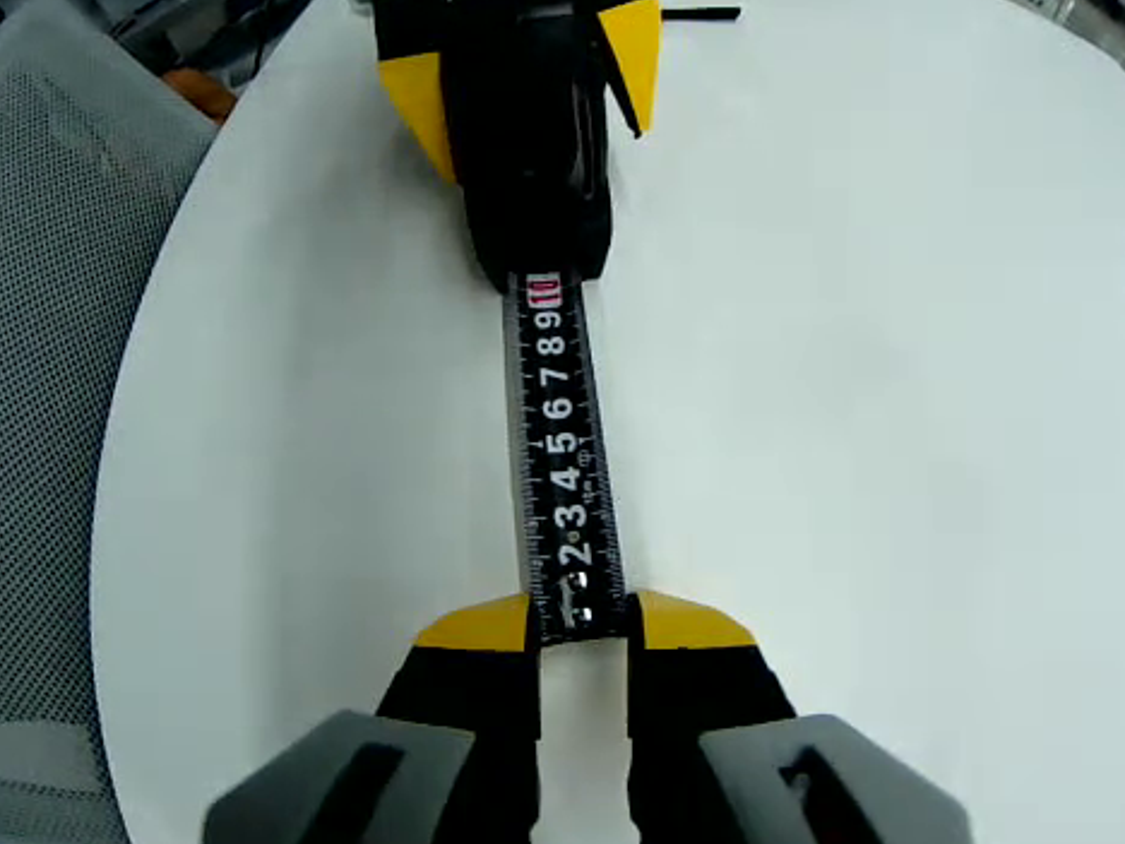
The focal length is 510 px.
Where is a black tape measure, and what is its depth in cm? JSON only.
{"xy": [558, 426], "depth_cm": 13.6}
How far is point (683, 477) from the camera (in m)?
0.138
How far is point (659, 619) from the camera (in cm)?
9.0
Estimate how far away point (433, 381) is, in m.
0.154
